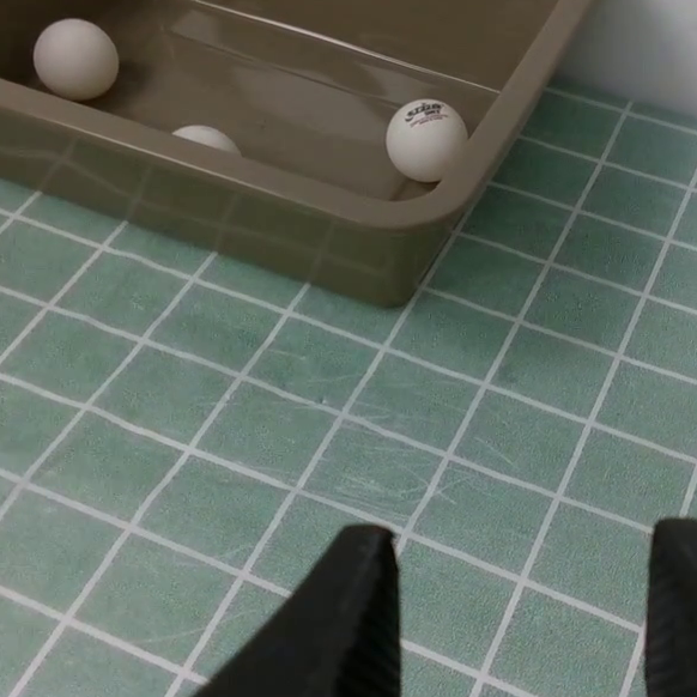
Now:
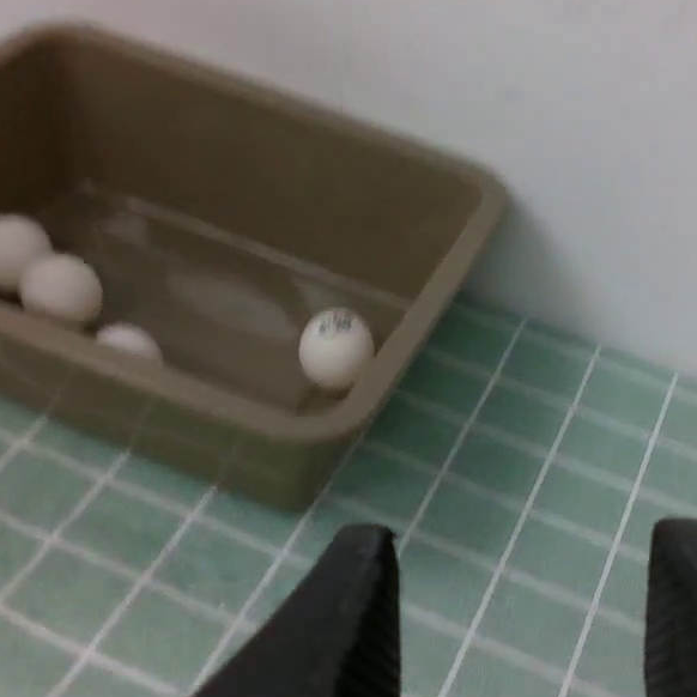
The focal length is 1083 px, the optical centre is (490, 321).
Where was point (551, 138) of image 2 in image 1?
out of view
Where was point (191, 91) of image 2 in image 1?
out of view
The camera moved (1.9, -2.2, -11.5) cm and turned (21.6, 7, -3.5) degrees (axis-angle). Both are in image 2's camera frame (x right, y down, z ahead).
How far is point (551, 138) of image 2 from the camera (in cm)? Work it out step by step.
Match in image 1: out of view, so can't triangulate
Depth by eye ≈ 59.1 cm
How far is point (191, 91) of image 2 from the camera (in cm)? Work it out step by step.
Match in image 1: out of view, so can't triangulate
Depth by eye ≈ 62.5 cm
